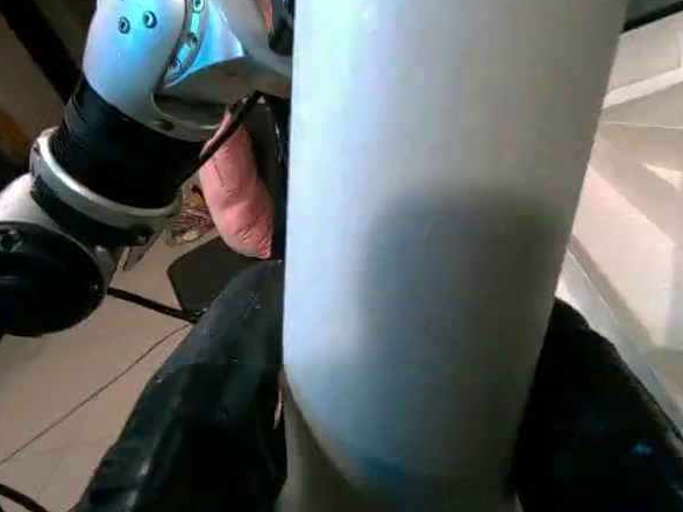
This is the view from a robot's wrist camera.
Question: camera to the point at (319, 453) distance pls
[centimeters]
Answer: 7.4 cm or so.

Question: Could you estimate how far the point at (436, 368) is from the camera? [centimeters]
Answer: Its depth is about 6.4 cm.

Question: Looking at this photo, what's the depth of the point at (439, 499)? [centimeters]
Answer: Looks like 7.3 cm.

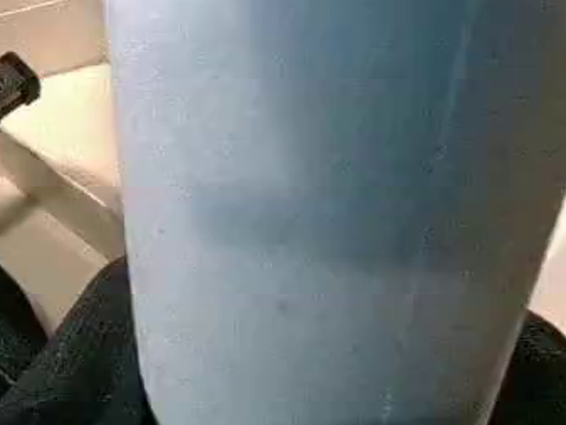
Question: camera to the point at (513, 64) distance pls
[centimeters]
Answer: 4.7 cm or so.

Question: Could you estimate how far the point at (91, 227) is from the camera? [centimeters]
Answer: Its depth is about 25.5 cm.

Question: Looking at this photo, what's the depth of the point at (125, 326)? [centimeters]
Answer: Looks like 7.8 cm.

